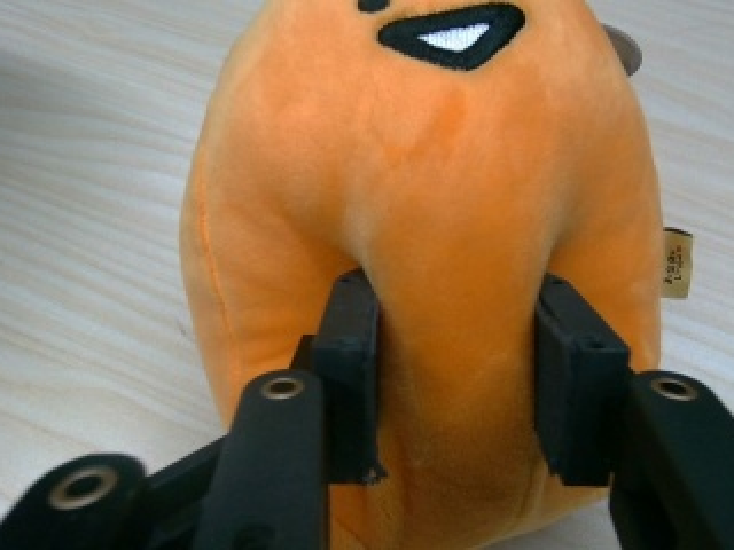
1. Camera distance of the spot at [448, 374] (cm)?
8.5
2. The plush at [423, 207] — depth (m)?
0.077
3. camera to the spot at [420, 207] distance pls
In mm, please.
77
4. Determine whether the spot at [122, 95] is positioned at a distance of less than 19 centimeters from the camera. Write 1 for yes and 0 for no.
0
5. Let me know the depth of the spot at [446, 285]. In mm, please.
80
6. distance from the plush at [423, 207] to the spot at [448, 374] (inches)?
1.1
